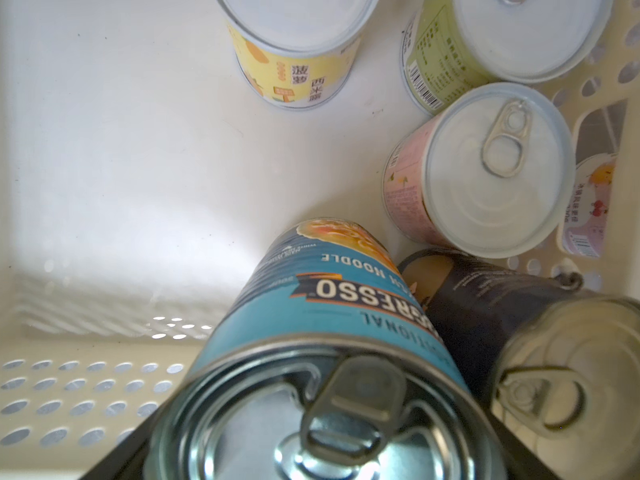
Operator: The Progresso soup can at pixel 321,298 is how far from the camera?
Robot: 2.8in.
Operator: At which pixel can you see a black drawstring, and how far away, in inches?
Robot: I don't see a black drawstring.
